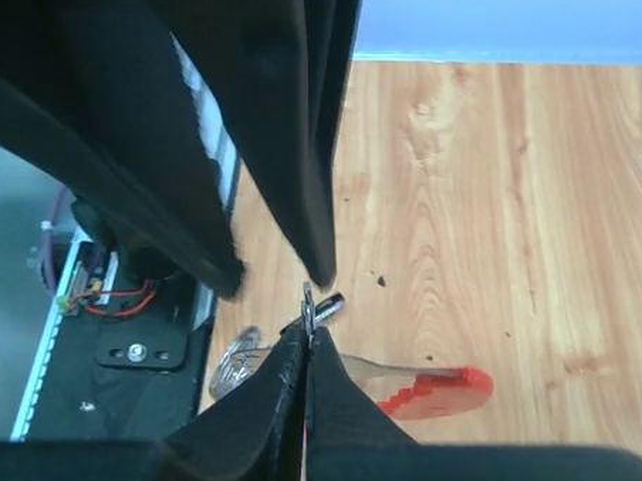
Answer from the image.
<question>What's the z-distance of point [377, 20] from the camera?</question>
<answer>661 millimeters.</answer>
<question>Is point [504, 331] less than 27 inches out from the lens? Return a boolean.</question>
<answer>True</answer>
